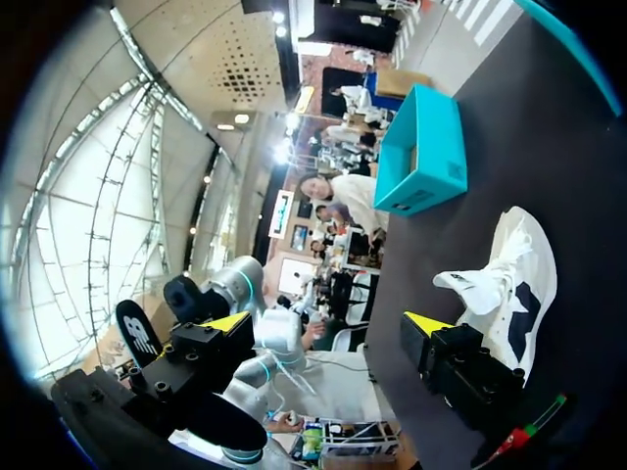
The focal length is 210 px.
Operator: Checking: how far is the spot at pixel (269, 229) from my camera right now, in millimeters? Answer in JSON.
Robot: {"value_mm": 6182}
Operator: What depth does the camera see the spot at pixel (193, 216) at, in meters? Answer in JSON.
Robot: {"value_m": 4.933}
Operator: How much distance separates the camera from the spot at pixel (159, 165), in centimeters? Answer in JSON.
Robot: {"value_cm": 326.3}
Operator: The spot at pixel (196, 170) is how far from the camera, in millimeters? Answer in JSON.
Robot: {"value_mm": 4638}
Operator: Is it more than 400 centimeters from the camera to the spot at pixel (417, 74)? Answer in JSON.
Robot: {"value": false}
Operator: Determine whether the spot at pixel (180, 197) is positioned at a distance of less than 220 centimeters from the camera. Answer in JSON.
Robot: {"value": false}
